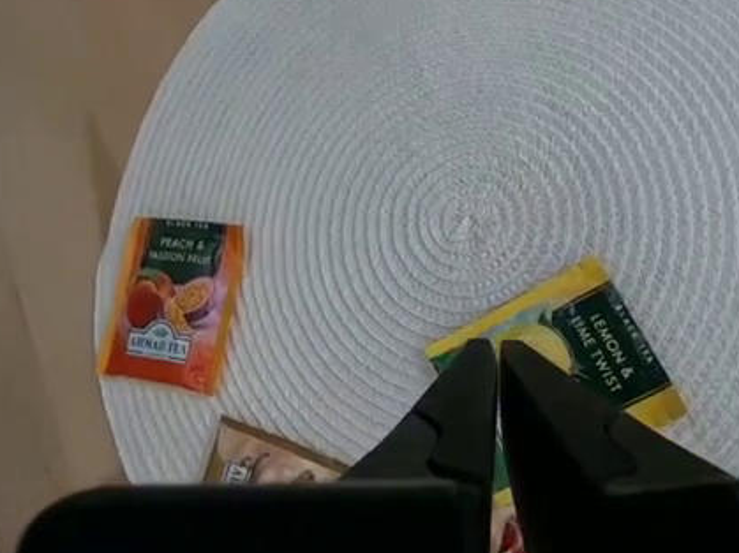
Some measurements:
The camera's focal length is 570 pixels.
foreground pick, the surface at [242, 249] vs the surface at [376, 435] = The surface at [376, 435]
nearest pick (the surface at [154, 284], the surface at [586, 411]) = The surface at [586, 411]
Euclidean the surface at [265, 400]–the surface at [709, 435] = 171 millimeters
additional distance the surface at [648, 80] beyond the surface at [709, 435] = 32 millimeters
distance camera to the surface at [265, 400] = 248 millimeters
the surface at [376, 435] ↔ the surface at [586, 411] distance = 164 millimeters
